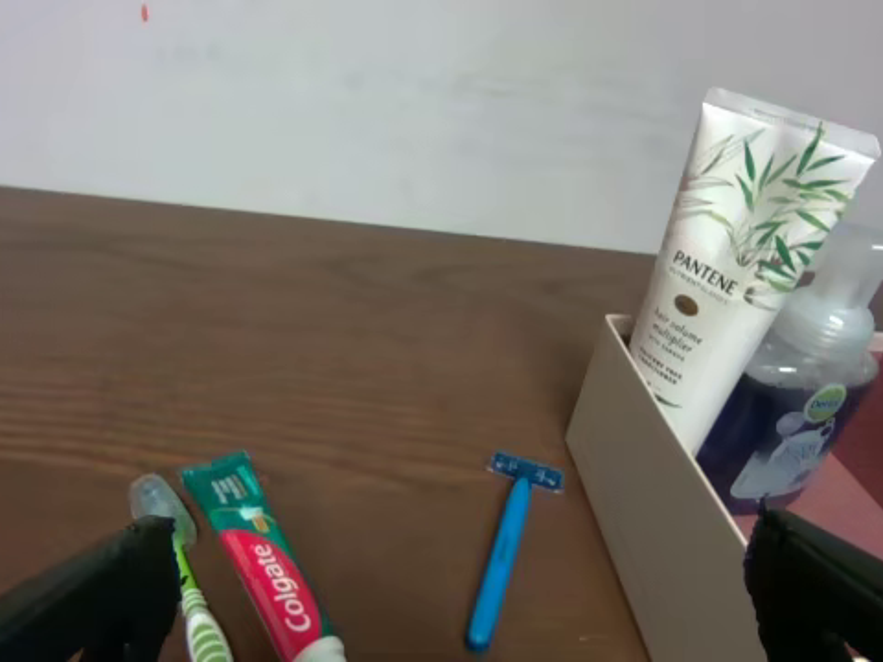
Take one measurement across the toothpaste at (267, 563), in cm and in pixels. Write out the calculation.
Real size ≈ 2.1 cm
Edges: (242, 576), (291, 552)
Apparent size = √((291 - 242)² + (576 - 552)²) = 55 px
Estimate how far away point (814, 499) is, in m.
0.354
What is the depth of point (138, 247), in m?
0.497
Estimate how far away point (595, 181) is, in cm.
59.7
